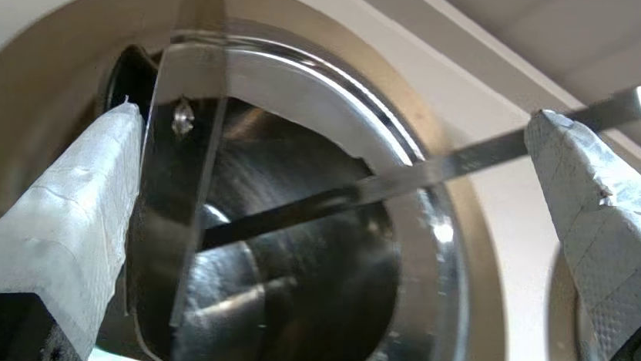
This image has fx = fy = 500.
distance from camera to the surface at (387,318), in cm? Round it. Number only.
26
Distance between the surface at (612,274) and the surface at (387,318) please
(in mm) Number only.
172
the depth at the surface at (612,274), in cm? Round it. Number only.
9
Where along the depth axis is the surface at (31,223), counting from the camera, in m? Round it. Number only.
0.08
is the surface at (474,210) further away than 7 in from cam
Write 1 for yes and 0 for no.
1
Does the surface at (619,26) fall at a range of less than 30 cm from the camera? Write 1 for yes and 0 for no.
0
